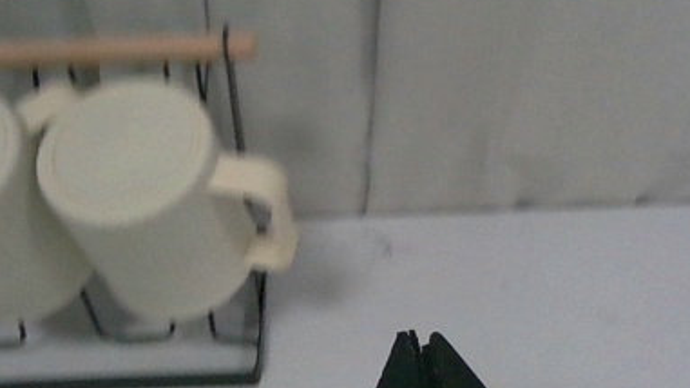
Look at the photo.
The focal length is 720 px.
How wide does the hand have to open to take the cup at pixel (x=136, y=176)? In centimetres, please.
Around 7 cm across.

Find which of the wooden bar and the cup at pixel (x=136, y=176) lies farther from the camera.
Farther: the wooden bar

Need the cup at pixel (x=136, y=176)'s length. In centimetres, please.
close to 12 cm

